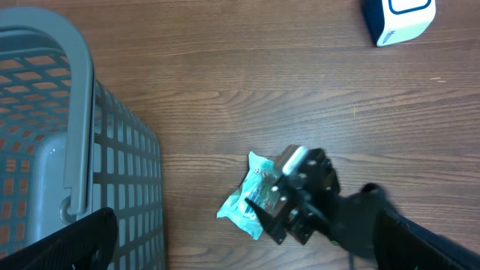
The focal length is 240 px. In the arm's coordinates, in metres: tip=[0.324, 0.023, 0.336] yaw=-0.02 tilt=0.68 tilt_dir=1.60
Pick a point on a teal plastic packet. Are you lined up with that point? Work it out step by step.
Teal plastic packet: at (253, 190)
Spot straight below the gripper: (248, 197)
Offset right in the picture ≈ 0.009 m
Offset up in the picture ≈ 0.013 m
Picture right, in the arm's axes = (cos(yaw), sin(yaw)) = (cos(-0.02), sin(-0.02)) = (1.000, -0.020)
Picture up, in the arm's axes = (-sin(yaw), cos(yaw)) = (0.020, 1.000)
Move = offset right · picture right + offset up · picture up = 0.009 · (1.000, -0.020) + 0.013 · (0.020, 1.000) = (0.009, 0.013) m
Target = tip + move = (0.324, 0.023) + (0.009, 0.013) = (0.333, 0.036) m
Distance to move = √(0.009² + 0.013²) = 0.016 m
Lined up (within 0.02 m)? 0.016 < 0.02, so yes
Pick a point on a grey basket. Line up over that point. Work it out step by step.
Grey basket: at (80, 148)
Spot straight below the gripper: (248, 197)
Offset right in the picture ≈ -0.116 m
Offset up in the picture ≈ 0.040 m
Picture right, in the arm's axes = (cos(yaw), sin(yaw)) = (cos(-0.02), sin(-0.02)) = (1.000, -0.020)
Picture up, in the arm's axes = (-sin(yaw), cos(yaw)) = (0.020, 1.000)
Move = offset right · picture right + offset up · picture up = -0.116 · (1.000, -0.020) + 0.040 · (0.020, 1.000) = (-0.115, 0.042) m
Target = tip + move = (0.324, 0.023) + (-0.115, 0.042) = (0.209, 0.065) m
Distance to move = √((-0.115)² + 0.042²) = 0.122 m
Lined up already (within 0.02 m)? 0.122 ≥ 0.02, so no
